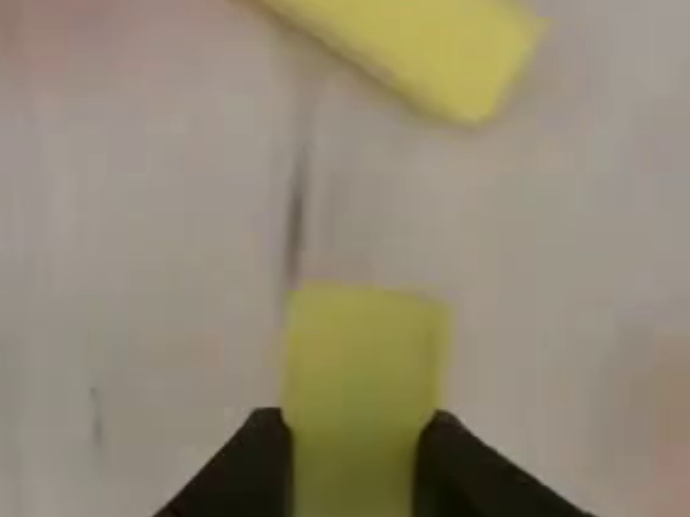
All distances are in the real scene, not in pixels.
Input: Now find how far the spot at (135, 142) is from the spot at (493, 167). Round it.
Output: 3 in
Input: From this vantage point, how far off is the spot at (437, 325)?
(A) 2 in
(B) 4 in
Output: B
Input: Which of the spot at (493, 167) and the spot at (269, 498) is at the front, depth-wise?
(A) the spot at (269, 498)
(B) the spot at (493, 167)
Output: A
Input: I'm trying to tell which is farther from the camera, the spot at (608, 201) or the spot at (135, 142).
(A) the spot at (135, 142)
(B) the spot at (608, 201)
Output: B
Input: how far away is the spot at (362, 403) from the camera in this shot
(A) 18 in
(B) 40 in
(C) 8 in
(D) 4 in
Output: D
